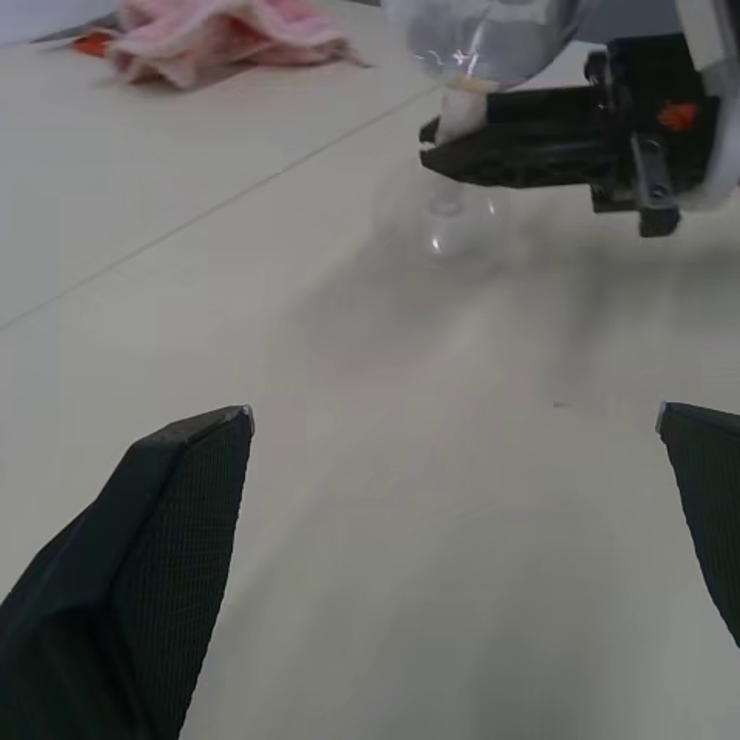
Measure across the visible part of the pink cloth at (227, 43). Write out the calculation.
True size ≈ 21.9 cm
Opposite edges: (111, 43), (347, 43)
Size in the image = 347 − 111 = 236 px
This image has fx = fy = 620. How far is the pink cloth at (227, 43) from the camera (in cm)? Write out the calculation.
Depth = focal length × true size / size in the image = 620 × 21.9 / 236 = 57.5 cm
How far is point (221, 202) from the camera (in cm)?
38.8
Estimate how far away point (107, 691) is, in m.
0.06
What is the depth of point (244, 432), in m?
0.10
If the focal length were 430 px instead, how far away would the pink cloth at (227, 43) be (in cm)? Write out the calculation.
Depth = focal length × true size / size in the image = 430 × 21.9 / 236 = 39.9 cm
